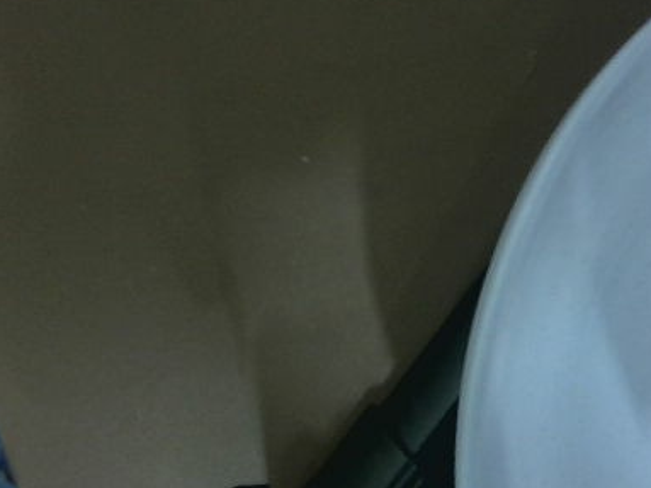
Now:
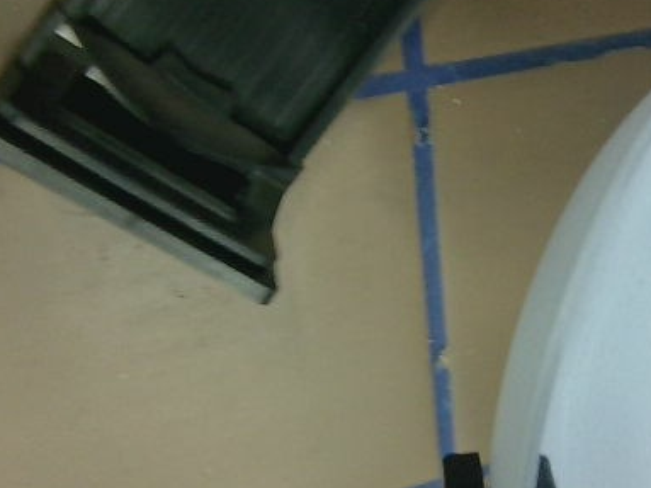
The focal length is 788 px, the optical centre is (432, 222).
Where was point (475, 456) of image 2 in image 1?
on the gripper
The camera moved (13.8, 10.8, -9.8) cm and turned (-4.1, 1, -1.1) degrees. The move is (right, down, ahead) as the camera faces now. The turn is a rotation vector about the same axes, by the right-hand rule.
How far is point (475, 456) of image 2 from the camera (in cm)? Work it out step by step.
Same point in image 1: it moves with the camera, so can't triangulate
Depth by eye ~ 15.6 cm
